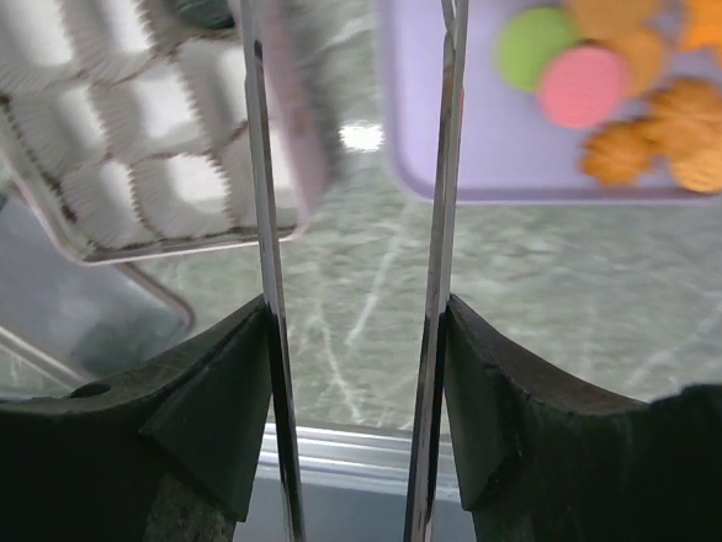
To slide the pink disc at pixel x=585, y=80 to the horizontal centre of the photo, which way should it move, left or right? Left
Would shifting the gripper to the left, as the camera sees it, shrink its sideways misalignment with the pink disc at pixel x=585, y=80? No
